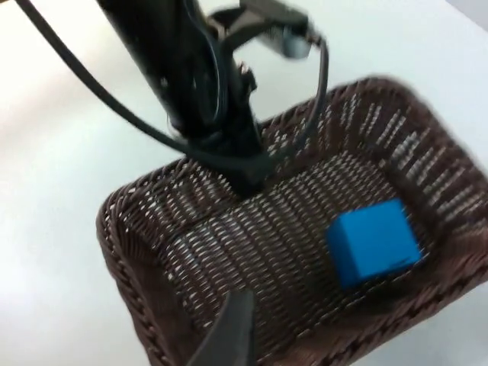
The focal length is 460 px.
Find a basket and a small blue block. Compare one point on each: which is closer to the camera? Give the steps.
Basket: pixel (181, 242), depth ≈ 44.7 cm
Small blue block: pixel (371, 243), depth ≈ 38.4 cm
Depths: 38.4 < 44.7
Closer: small blue block
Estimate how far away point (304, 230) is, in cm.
45.3
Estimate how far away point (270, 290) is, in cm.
42.3
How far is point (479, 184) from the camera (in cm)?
39.2
